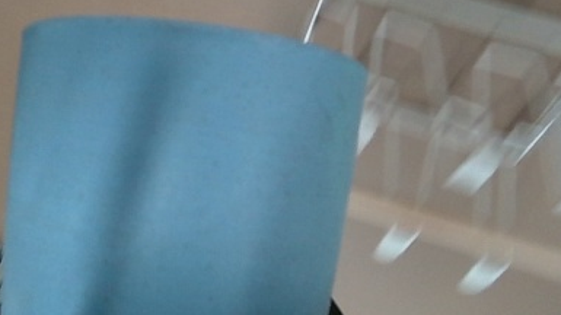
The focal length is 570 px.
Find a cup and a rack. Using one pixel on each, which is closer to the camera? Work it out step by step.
Cup: pixel (172, 239), depth ≈ 9.4 cm
Rack: pixel (464, 108), depth ≈ 52.0 cm
Depths: 9.4 < 52.0
Answer: cup
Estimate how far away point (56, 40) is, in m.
0.099
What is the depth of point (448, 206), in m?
0.623
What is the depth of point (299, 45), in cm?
9.7
